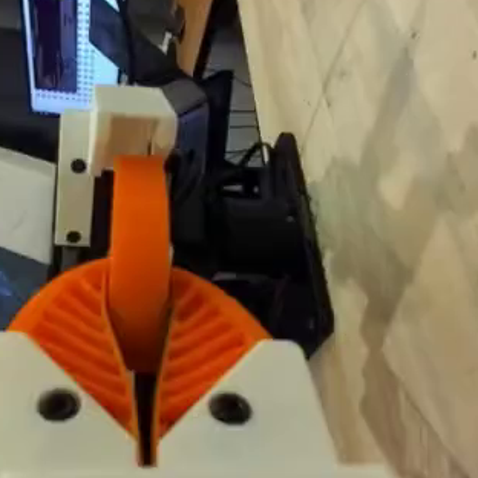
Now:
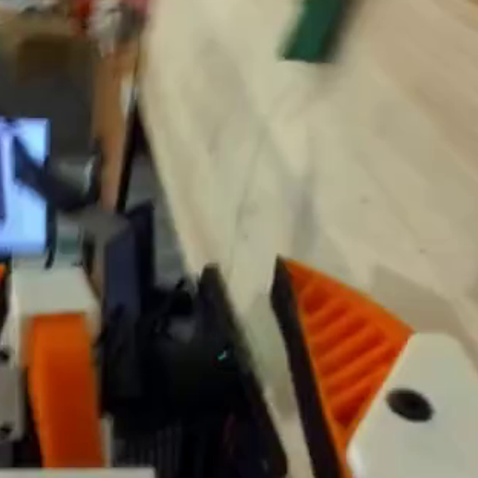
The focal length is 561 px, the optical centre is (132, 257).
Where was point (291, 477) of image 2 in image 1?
[336, 337]
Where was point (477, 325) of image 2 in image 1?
out of view
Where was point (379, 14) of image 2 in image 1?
out of view
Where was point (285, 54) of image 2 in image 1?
out of view
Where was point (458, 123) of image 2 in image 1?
out of view
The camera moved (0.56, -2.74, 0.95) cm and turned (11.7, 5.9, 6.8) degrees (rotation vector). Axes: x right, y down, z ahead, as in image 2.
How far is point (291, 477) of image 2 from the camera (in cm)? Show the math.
Same point in image 1: (336, 337)
Lens distortion: small
Corrected for the turn = (336, 337) rotated by (-11.7, -5.9, -6.8) degrees = (295, 432)
Parallax in y = 432 - 477 = -45 px
Pixels from centre = 432 - 257 = 175 px
Depth = (focal length * move down - pixels from centre * move ahead) / parallax = (561 * (-2.74) - 175 * 0.95) / (-45) = (-1537.14 - 166.25) / (-45) = -1703.39 / (-45) = 37.9 cm
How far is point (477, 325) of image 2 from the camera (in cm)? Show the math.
Same point in image 1: out of view, so can't triangulate
Depth: about 22.5 cm
